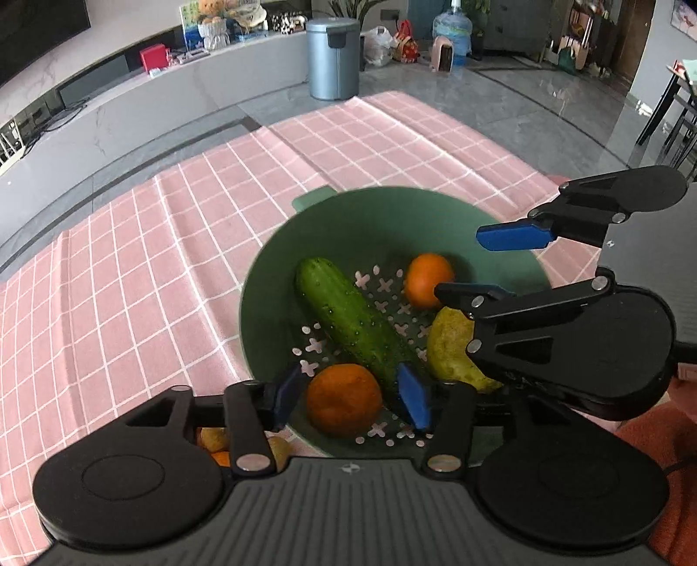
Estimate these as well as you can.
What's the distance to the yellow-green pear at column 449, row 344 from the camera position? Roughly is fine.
approximately 19 centimeters
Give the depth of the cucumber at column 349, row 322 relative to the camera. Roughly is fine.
approximately 20 centimeters
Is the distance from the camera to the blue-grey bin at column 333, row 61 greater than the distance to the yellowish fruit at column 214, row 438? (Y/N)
Y
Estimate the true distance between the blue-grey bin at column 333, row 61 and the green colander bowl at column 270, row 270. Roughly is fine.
approximately 138 centimeters
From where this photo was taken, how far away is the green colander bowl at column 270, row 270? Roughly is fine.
approximately 20 centimeters
